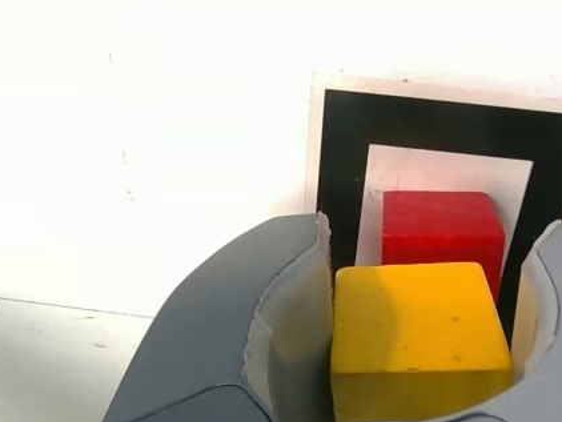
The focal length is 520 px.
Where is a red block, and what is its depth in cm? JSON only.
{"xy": [432, 226], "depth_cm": 17.5}
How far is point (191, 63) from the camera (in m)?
0.19
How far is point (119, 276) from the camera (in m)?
0.23
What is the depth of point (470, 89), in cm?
18.3
